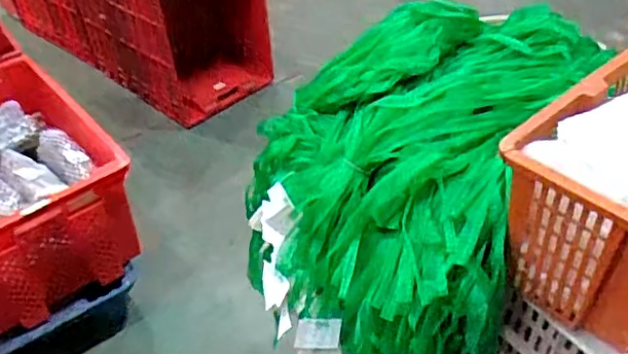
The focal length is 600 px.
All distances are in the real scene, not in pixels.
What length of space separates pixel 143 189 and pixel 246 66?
1.616 ft

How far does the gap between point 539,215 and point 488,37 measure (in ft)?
0.940

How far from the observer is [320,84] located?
81.5cm

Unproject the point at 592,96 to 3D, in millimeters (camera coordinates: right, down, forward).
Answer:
(285, -82, 633)

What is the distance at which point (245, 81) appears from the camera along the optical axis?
1809mm

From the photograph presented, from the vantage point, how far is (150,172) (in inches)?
63.58

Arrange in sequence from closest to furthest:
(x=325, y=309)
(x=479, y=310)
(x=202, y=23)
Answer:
(x=479, y=310) → (x=325, y=309) → (x=202, y=23)

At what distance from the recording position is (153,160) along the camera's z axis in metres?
1.773

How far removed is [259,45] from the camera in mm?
1745

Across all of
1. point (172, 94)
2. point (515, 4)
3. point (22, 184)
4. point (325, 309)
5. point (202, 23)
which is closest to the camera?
point (325, 309)

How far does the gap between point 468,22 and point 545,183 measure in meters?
0.302

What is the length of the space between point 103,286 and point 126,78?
2.630 feet

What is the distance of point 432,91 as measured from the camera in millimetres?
711

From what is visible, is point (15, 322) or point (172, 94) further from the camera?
point (172, 94)

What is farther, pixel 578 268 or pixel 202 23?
pixel 202 23

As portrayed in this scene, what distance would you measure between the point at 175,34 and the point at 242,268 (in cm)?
70.3

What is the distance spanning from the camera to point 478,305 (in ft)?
2.168

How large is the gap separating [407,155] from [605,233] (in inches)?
8.85

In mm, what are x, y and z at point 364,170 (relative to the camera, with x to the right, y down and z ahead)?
(60, -8, 726)

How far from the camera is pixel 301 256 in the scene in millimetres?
763

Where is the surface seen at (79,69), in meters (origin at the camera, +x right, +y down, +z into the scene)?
(-0.754, -0.345, 1.925)

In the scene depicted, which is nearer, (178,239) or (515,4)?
(178,239)

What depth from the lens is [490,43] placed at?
0.786 metres
